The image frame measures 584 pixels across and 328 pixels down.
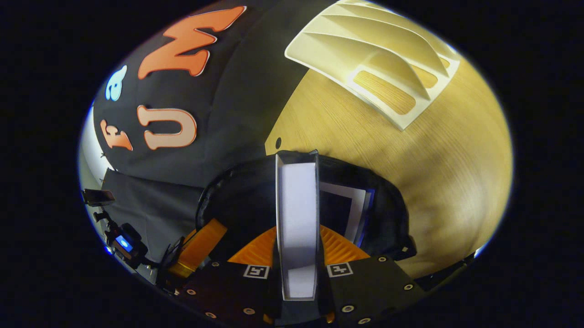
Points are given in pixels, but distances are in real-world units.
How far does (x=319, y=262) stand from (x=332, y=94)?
0.422 meters

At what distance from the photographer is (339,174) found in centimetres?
27.7

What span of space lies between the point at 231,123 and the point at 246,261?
63.3 centimetres

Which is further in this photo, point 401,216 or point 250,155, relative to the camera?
point 250,155

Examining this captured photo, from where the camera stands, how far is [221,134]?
61.1cm

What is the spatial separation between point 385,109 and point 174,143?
0.804 meters

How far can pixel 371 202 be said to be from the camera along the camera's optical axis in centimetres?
20.4

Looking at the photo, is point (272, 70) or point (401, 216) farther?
point (272, 70)

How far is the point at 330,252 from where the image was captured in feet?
0.274

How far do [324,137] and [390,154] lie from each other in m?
0.194

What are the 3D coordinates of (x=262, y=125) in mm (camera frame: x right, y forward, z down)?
(-150, 669, -233)

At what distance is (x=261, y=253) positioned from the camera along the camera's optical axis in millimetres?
84

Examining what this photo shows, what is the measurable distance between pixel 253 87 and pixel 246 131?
0.263 m

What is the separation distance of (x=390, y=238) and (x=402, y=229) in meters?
0.025

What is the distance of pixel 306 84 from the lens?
0.469 m

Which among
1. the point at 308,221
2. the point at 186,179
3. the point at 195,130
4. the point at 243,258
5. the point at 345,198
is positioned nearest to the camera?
the point at 243,258

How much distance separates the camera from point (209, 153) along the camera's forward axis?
26.93 inches

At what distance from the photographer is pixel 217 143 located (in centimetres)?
65.2

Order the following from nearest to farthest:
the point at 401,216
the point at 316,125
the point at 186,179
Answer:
the point at 401,216 < the point at 316,125 < the point at 186,179

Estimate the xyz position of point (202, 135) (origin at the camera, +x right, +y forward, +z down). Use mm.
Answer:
(-415, 565, -169)

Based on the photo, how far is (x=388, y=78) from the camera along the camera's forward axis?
18.8cm

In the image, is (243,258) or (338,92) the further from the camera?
(338,92)

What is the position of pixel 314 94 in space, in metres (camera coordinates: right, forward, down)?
(0.070, 0.426, -0.277)
